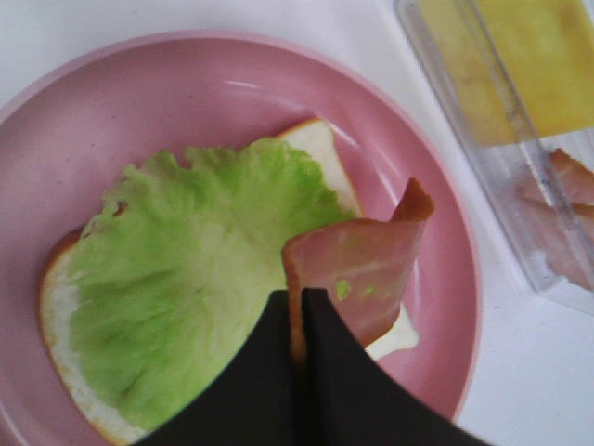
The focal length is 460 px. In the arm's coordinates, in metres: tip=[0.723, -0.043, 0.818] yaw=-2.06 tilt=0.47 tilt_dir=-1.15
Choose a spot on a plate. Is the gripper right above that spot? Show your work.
Plate: pixel (141, 97)
Where the gripper would land: (247, 285)
Gap right in the picture ≈ -0.039 m
Gap up in the picture ≈ 0.072 m
Picture right, in the arm's axes = (cos(yaw), sin(yaw)) = (cos(-2.06), sin(-2.06)) = (-0.470, -0.883)
Picture up, in the arm's axes = (-sin(yaw), cos(yaw)) = (0.883, -0.470)
Move = gap right * picture right + gap up * picture up = -0.039 * (-0.470, -0.883) + 0.072 * (0.883, -0.470) = (0.082, 0.001) m
New position = tip + move = (0.723, -0.043) + (0.082, 0.001) = (0.805, -0.042) m
Distance to move = sqrt(0.082^2 + 0.001^2) = 0.082 m
Lined up (within 0.02 m)? 0.082 >= 0.02, so no
